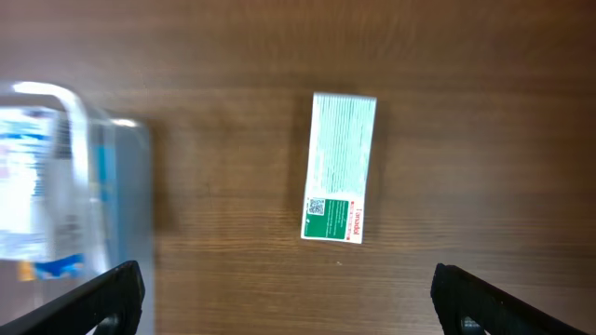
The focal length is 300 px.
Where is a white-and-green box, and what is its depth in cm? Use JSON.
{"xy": [342, 125], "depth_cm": 24.5}
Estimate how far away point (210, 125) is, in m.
0.271
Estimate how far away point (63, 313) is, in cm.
6.2
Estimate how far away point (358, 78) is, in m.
0.266
